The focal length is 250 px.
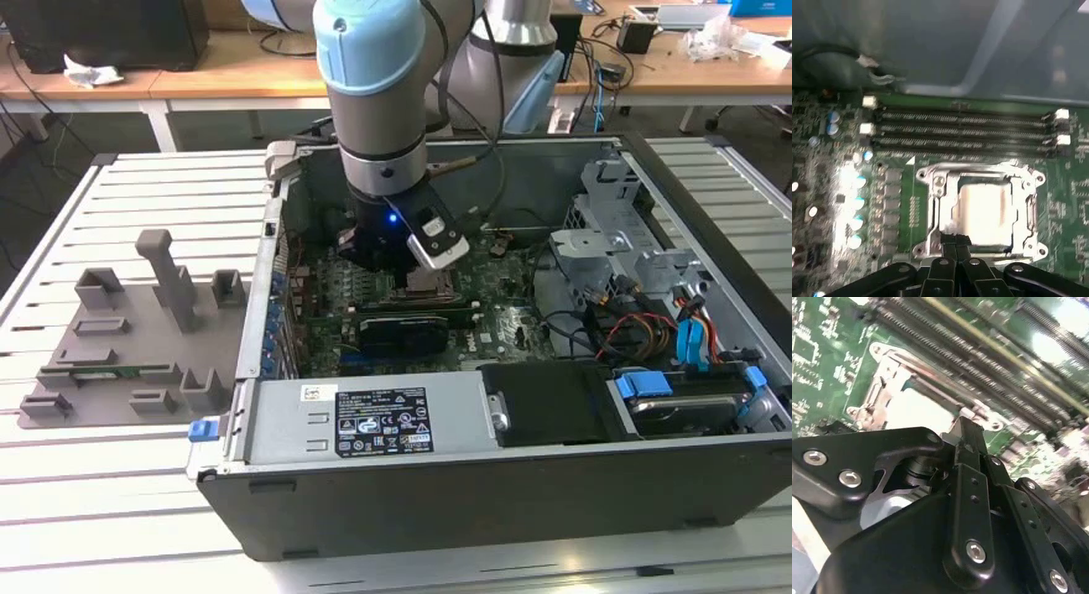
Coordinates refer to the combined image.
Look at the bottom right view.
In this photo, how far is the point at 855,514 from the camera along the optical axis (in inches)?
2.92

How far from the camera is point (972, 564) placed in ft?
0.200

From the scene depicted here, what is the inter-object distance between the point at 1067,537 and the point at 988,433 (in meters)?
0.097

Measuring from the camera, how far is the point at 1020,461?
7.48 inches

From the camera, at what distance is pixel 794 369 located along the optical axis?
18.3cm

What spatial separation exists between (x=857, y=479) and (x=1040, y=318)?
0.118 metres

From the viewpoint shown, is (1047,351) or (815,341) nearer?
(1047,351)

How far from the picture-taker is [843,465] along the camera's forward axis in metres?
0.077

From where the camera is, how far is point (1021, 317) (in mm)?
131

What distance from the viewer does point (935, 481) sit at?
118 mm

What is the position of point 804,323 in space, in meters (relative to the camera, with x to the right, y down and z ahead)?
(-0.088, -0.080, 0.161)

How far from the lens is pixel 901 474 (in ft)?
0.372

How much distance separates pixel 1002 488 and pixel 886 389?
10.8 cm

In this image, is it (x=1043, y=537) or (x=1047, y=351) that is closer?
(x=1043, y=537)

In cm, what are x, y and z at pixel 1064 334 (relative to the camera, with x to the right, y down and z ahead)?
(6.7, -6.0, 12.8)

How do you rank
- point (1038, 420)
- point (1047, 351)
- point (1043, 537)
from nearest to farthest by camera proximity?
point (1043, 537), point (1047, 351), point (1038, 420)

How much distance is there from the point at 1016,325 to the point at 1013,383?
0.034 m
